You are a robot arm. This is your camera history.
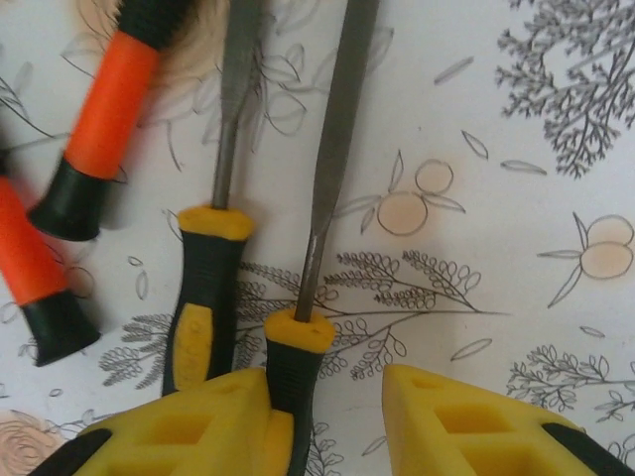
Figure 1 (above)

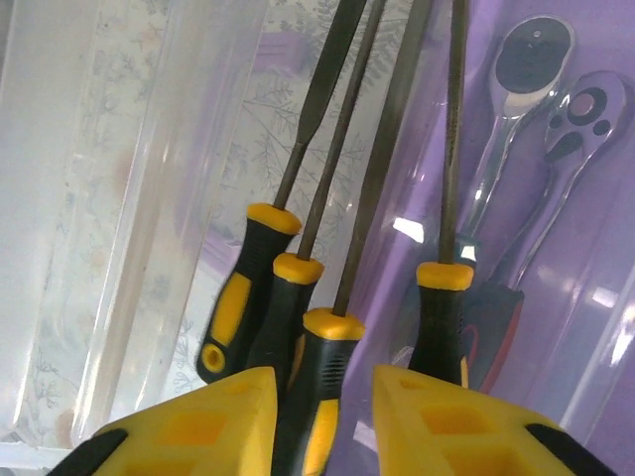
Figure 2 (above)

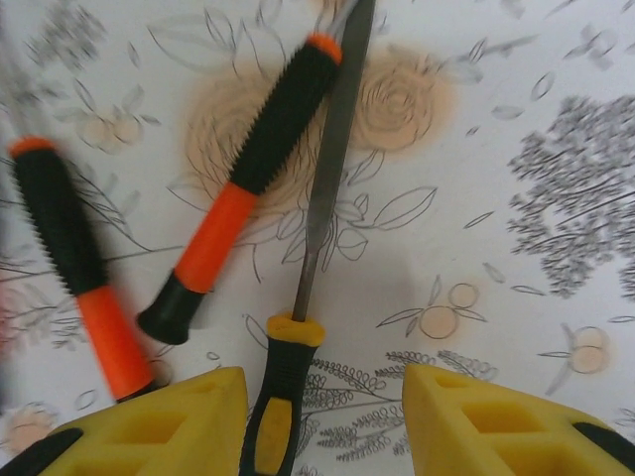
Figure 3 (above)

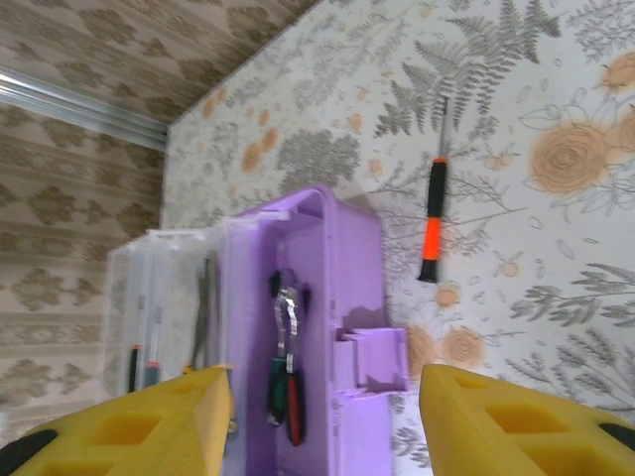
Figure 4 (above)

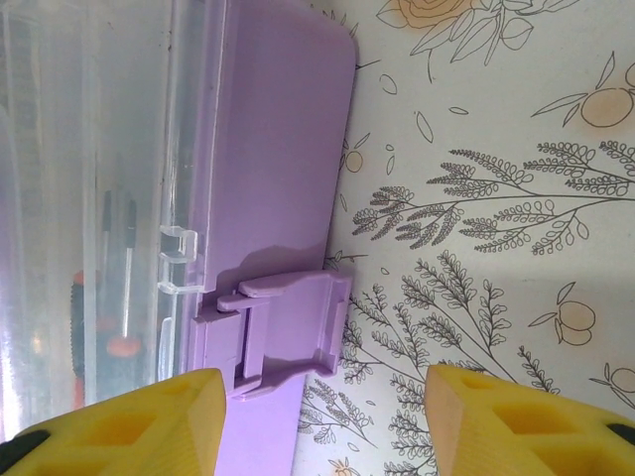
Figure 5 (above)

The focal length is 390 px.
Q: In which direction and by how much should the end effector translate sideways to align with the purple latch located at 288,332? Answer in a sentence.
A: The horizontal offset in the image from the tool tip to the purple latch located at 288,332 is 0.013 m to the left.
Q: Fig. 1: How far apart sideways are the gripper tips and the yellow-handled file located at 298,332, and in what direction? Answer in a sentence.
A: The lateral offset of the yellow-handled file located at 298,332 from the gripper fingertips is 0.006 m to the left.
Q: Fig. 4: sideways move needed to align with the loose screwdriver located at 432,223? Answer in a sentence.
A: Compared with the fingertips, the loose screwdriver located at 432,223 sits off to the side by 0.085 m to the right.
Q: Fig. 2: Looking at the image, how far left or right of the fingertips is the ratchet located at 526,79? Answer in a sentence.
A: The sideways correction needed to align the end effector with the ratchet located at 526,79 is 0.078 m to the right.
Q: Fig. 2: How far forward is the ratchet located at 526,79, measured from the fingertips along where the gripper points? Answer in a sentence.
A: The ratchet located at 526,79 lies ahead of the gripper tips, along the gripper axis, by 0.088 m.
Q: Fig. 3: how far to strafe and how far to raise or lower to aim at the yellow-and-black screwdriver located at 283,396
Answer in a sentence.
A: The gripper is lined up with the yellow-and-black screwdriver located at 283,396 once it moves 0.012 m to the left and 0.016 m down.
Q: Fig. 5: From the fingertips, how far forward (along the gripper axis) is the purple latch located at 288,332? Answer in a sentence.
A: The forward offset of the purple latch located at 288,332 from the gripper's fingertips along the tool axis is 0.053 m.
